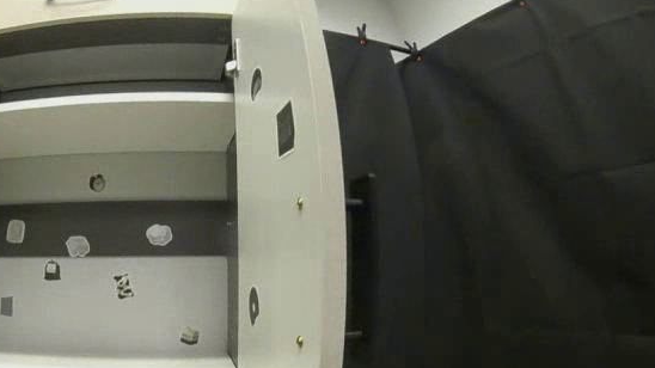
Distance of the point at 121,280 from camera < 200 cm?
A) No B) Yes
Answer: B
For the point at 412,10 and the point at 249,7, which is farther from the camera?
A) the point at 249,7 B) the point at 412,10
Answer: B
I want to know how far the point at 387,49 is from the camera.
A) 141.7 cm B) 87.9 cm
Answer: A
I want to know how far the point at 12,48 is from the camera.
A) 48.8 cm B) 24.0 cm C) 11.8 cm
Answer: A
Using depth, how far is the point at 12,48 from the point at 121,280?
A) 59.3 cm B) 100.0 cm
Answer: A
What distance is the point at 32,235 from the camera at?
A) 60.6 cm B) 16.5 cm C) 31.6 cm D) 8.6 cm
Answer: A
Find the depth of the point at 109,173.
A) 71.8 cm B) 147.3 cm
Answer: A
